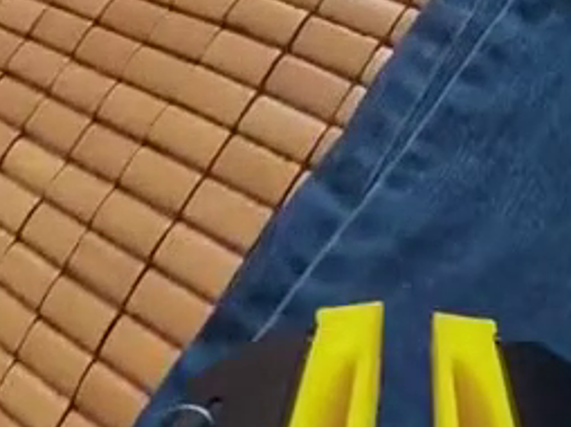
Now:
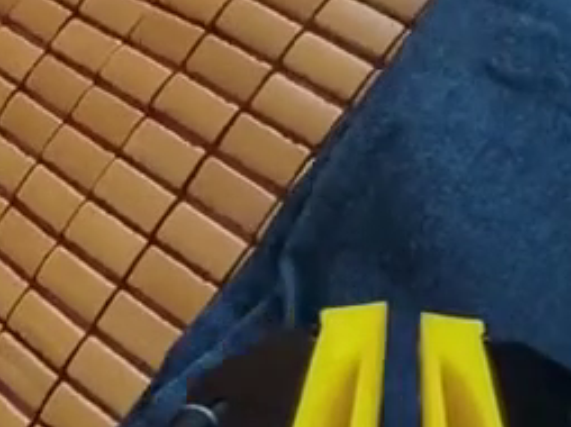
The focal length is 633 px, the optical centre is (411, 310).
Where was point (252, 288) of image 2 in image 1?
[332, 162]
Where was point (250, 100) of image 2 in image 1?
[316, 8]
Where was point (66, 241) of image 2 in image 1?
[146, 145]
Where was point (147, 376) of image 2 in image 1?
[231, 255]
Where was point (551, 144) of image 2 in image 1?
out of view
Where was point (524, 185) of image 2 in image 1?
out of view
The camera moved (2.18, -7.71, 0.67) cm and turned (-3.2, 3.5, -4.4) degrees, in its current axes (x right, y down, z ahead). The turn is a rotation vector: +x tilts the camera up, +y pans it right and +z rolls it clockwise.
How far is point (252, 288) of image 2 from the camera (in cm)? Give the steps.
Same point in image 1: (332, 162)
Lens distortion: small
Corrected for the turn = (332, 162) rotated by (3.2, -3.5, 4.4) degrees = (304, 115)
Disparity in y = 115 − 288 = -173 px
Pixels from centre = 115 − 310 = -195 px
Depth = (focal length × move down − pixels from centre × move ahead) ÷ disparity = (633 × (-7.71) − (-195) × 0.67) ÷ (-173) = (-4880.43 − (-130.65)) ÷ (-173) = -4749.78 ÷ (-173) = 27.5 cm
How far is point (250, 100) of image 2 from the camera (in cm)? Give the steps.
Same point in image 1: (316, 8)
Lens distortion: too large to triangulate
Estimated depth ≈ 28.4 cm
